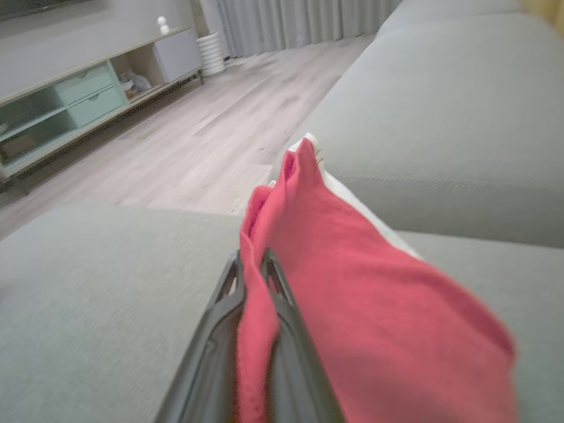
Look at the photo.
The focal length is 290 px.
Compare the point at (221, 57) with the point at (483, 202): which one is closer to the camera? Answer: point at (483, 202)
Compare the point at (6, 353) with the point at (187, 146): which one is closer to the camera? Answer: point at (6, 353)
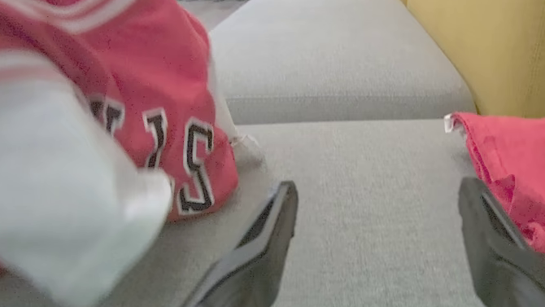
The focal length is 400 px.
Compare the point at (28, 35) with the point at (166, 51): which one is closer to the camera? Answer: point at (28, 35)
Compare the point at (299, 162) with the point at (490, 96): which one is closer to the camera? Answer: point at (299, 162)
